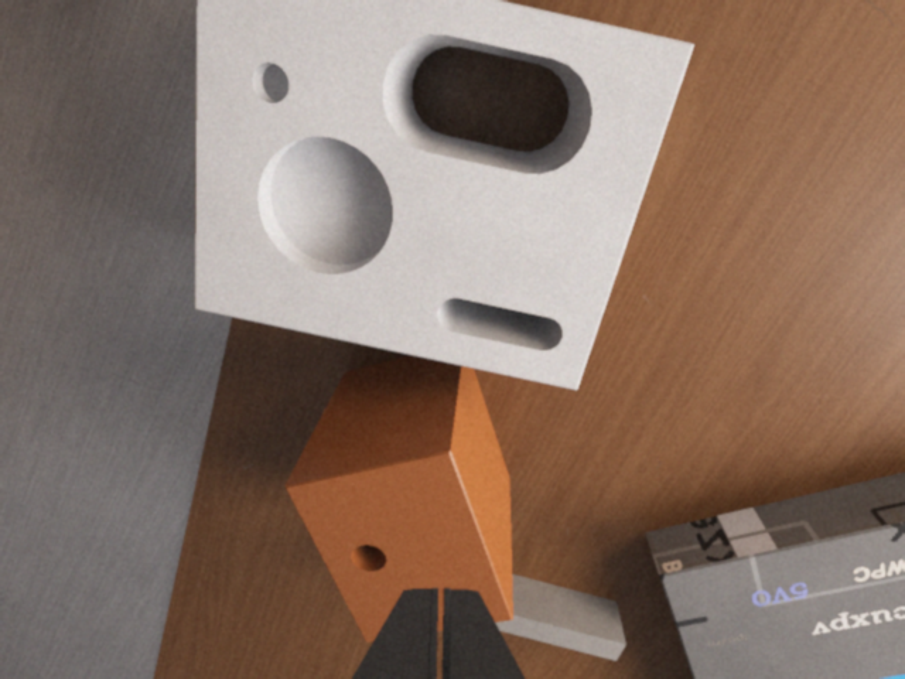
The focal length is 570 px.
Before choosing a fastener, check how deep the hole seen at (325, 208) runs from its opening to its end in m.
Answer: 0.008 metres
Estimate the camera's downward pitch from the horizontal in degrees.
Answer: 65°
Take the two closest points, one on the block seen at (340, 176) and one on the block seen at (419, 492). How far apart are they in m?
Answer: 0.014 metres
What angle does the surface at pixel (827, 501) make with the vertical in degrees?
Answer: 0°
